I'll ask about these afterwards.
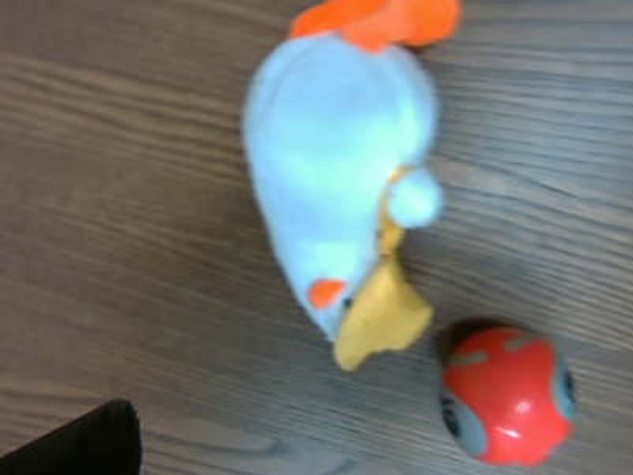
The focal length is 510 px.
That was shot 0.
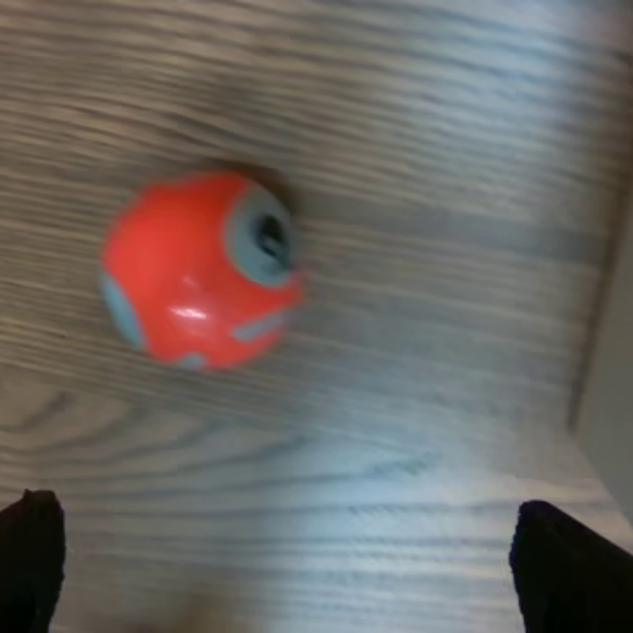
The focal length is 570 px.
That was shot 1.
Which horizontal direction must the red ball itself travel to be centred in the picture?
Right.

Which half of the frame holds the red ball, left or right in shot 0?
Right.

